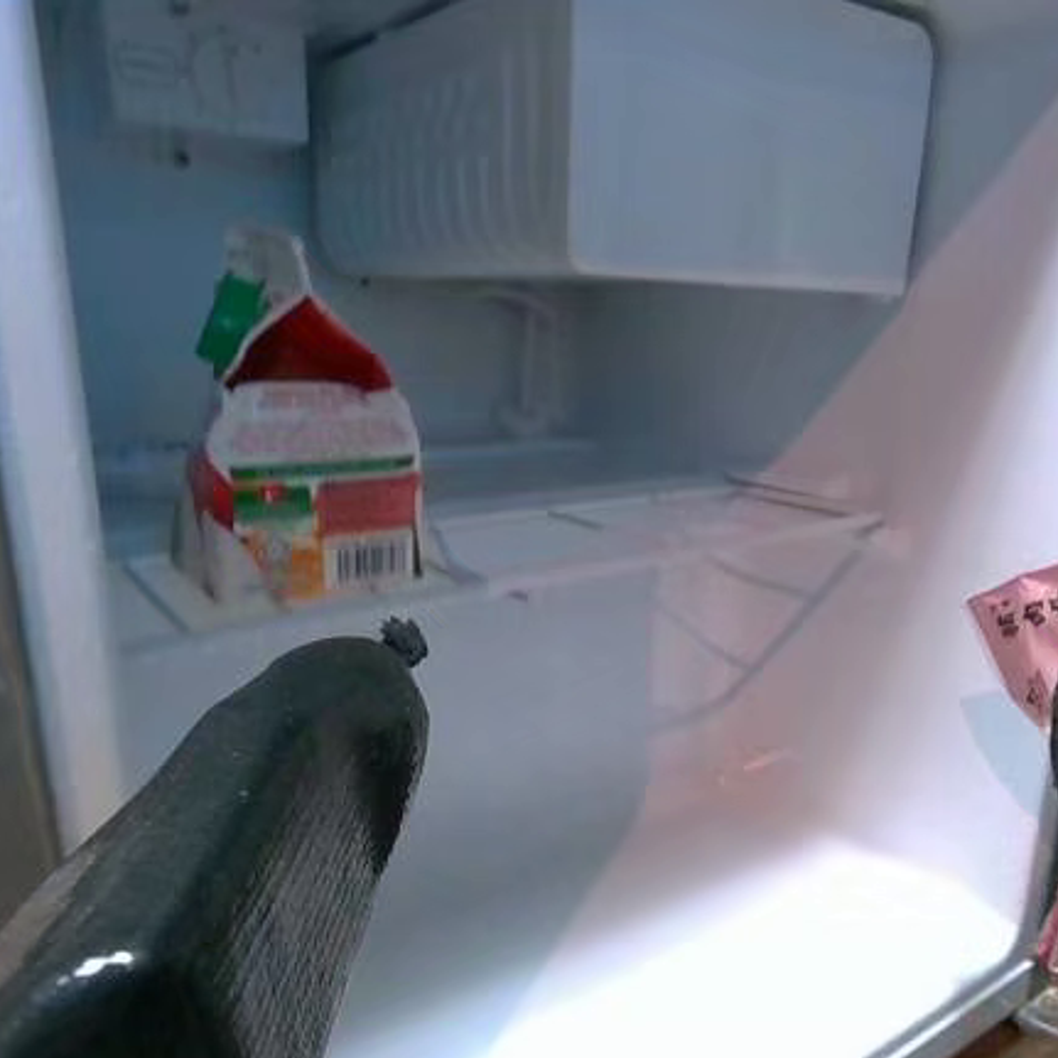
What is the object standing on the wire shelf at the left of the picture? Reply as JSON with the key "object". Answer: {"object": "carton"}
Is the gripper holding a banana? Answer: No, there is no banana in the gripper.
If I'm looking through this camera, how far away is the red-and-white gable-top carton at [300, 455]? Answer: 32.5 centimetres.
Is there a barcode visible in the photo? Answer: Yes, there is.
